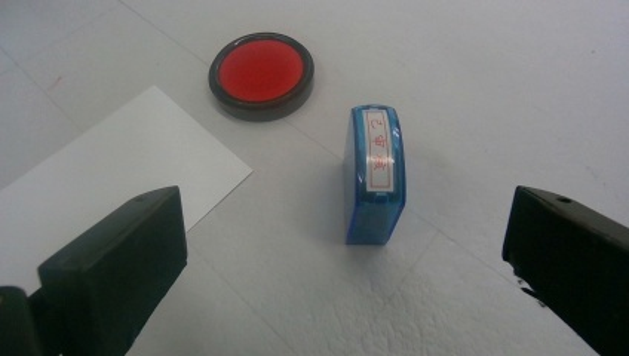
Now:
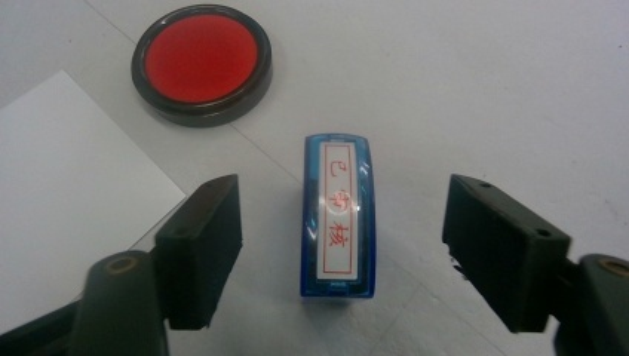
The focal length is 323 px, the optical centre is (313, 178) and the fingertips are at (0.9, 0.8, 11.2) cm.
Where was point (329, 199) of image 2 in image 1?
[372, 142]
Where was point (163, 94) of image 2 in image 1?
[233, 96]
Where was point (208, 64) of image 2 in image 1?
[266, 74]
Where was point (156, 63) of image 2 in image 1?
[228, 73]
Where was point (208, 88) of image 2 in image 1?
[267, 91]
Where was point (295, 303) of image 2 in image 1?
[342, 245]
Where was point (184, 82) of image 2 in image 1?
[249, 87]
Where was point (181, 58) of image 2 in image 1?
[246, 70]
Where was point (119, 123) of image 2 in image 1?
[198, 120]
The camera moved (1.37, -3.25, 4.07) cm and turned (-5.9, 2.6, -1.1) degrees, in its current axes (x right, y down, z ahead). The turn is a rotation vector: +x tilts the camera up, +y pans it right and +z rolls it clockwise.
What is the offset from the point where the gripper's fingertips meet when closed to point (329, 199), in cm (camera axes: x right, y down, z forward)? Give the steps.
Match in image 1: (372, 142)
Lens distortion: small
With the camera's turn undone = (372, 142) rotated by (5.9, -2.6, 1.1) degrees = (359, 109)
Disparity in y = 109 − 199 = -90 px
Pixels from centre = 109 − 178 = -69 px
Depth = (focal length × move down − pixels from centre × move ahead) ÷ disparity = (323 × (-3.25) − (-69) × 4.07) ÷ (-90) = (-1049.75 − (-280.83)) ÷ (-90) = -768.92 ÷ (-90) = 8.5 cm
Right of the camera = (x − centre x) × depth ÷ focal length = (329 − 313) × 8.5 ÷ 323 = 0.4 cm
Down from the camera = (y − centre y) × depth ÷ focal length = (199 − 178) × 8.5 ÷ 323 = 0.6 cm
Offset = (right, down, depth) − fingertips = (0.4, 0.6, 8.5) − (0.9, 0.8, 11.2) = (-0.5, -0.2, -2.7) cm
Between the fingers? maybe
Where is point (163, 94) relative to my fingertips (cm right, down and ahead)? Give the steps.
Match in image 1: (233, 96)
Lens distortion: small
With the camera's turn undone = (233, 96) rotated by (5.9, -2.6, 1.1) degrees = (216, 56)
Disparity in x = 216 − 163 = 53 px
Pixels from centre = 216 − 313 = -97 px
Depth = (focal length × move right − pixels from centre × move ahead) ÷ disparity = (323 × 1.37 − (-97) × 4.07) ÷ 53 = (442.51 − (-394.79)) ÷ 53 = 837.3 ÷ 53 = 15.8 cm
Right of the camera = (x − centre x) × depth ÷ focal length = (163 − 313) × 15.8 ÷ 323 = -7.3 cm
Down from the camera = (y − centre y) × depth ÷ focal length = (94 − 178) × 15.8 ÷ 323 = -4.1 cm
Offset = (right, down, depth) − fingertips = (-7.3, -4.1, 15.8) − (0.9, 0.8, 11.2) = (-8.2, -4.9, 4.6) cm
Between the fingers? no
